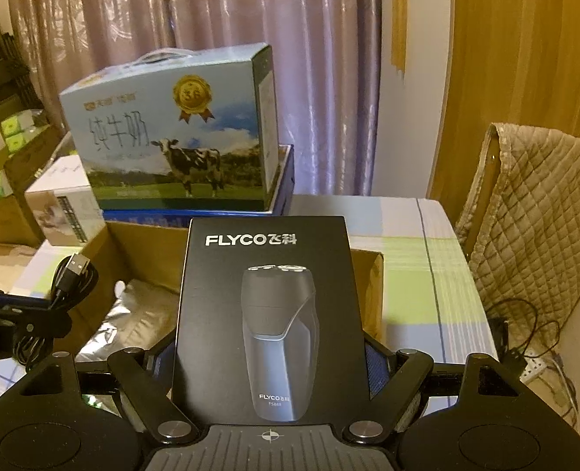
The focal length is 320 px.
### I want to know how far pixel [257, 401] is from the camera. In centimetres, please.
About 9.9 cm.

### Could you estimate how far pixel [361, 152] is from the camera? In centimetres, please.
About 140.0 cm.

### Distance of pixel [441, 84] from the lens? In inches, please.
About 19.1 in.

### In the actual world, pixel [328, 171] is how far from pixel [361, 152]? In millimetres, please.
About 176 mm.

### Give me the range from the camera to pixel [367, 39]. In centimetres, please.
About 106.5 cm.

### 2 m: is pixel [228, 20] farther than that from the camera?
Nope.

